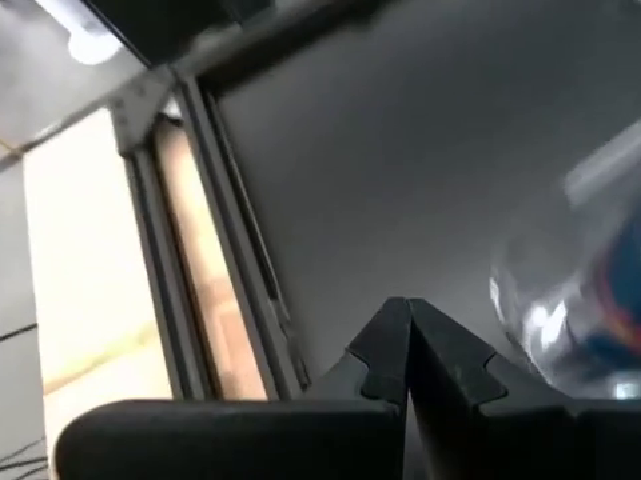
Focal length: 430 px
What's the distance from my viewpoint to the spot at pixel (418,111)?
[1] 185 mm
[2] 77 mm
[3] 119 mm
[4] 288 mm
4
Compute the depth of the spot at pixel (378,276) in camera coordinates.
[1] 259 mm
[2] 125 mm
1
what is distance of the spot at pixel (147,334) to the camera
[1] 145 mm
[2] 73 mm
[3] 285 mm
3
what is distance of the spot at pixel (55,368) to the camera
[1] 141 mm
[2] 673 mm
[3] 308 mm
3
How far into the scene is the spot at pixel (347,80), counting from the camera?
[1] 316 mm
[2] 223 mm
1
